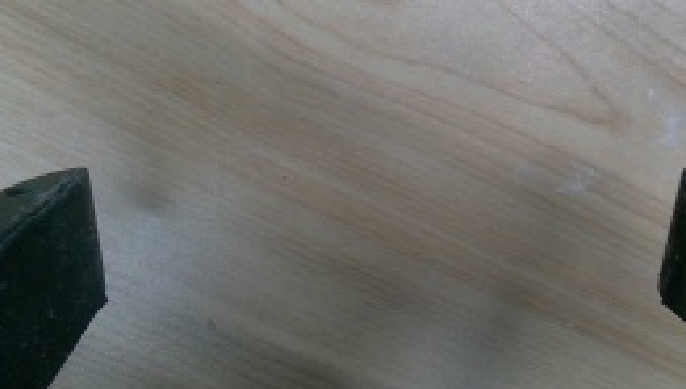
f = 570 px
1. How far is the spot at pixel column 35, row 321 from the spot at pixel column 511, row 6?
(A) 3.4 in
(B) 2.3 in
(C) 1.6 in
A
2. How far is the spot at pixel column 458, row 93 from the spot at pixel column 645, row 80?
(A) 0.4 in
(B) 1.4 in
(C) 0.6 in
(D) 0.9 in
B
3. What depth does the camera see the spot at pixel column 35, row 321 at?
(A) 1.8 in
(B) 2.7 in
B
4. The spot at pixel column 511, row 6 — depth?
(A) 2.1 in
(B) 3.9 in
B
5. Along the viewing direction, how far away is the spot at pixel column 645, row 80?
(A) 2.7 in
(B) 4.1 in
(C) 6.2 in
B
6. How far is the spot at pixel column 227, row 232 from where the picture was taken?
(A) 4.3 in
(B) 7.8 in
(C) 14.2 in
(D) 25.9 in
A
